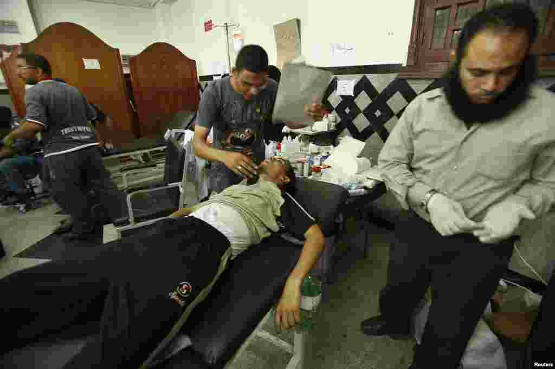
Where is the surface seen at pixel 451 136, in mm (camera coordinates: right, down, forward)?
(631, -175, 957)

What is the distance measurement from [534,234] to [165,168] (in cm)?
266

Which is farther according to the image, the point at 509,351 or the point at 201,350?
the point at 509,351

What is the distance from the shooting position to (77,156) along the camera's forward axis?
7.52ft

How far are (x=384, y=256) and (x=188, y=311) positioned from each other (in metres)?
1.73

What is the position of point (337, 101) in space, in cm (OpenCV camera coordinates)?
(57, -78, 247)

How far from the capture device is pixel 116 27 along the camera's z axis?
5504 mm

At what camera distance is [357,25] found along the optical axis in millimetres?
2119

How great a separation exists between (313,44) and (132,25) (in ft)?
16.8

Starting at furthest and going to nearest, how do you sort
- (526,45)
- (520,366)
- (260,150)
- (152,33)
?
(152,33)
(260,150)
(520,366)
(526,45)

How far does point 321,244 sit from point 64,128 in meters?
2.34

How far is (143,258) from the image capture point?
1011 millimetres

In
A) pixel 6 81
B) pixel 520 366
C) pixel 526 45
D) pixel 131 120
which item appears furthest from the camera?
pixel 131 120

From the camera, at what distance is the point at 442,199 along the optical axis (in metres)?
0.95

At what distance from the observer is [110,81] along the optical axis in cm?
441

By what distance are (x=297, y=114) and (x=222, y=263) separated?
1.05m

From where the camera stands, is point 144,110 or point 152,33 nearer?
point 144,110

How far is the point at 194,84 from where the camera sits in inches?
203

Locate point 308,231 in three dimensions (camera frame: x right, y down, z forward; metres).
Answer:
(0.15, 0.23, 1.29)

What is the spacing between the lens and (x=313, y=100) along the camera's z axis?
176 centimetres

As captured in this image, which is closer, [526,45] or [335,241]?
[526,45]

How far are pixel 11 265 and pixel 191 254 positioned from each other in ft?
7.38

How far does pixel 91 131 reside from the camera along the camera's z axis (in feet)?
7.86
